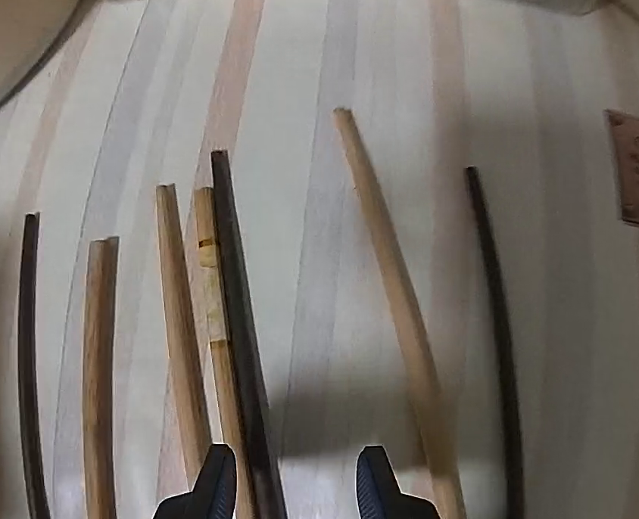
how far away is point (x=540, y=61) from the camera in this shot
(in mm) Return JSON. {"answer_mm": 177}
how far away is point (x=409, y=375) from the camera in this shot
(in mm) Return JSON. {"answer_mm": 141}
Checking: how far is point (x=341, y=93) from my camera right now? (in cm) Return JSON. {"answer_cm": 17.4}
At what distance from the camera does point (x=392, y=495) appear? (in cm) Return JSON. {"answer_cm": 8.2}
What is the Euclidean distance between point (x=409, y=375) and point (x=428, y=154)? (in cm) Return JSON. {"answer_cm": 7.8}
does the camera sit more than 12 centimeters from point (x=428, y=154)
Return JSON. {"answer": true}
